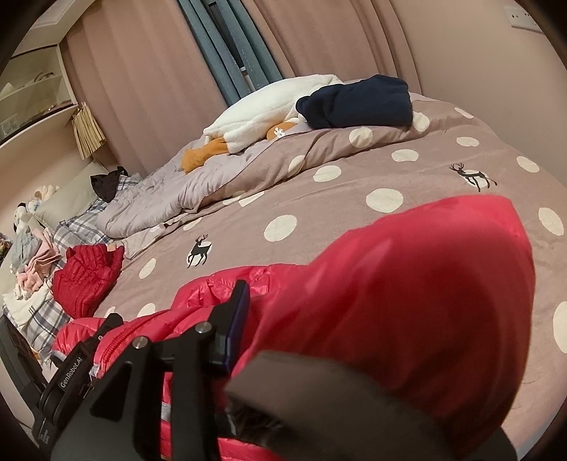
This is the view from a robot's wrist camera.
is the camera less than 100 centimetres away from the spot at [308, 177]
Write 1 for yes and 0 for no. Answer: 1
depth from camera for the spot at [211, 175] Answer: 56.6 centimetres.
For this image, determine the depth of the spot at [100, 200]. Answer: 93.1 centimetres.
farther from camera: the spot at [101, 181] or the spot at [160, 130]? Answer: The spot at [160, 130].
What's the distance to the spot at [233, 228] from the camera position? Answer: 45.5 centimetres.
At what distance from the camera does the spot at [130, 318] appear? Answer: 35.7 centimetres.
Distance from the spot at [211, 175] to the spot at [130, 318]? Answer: 42.2 centimetres.
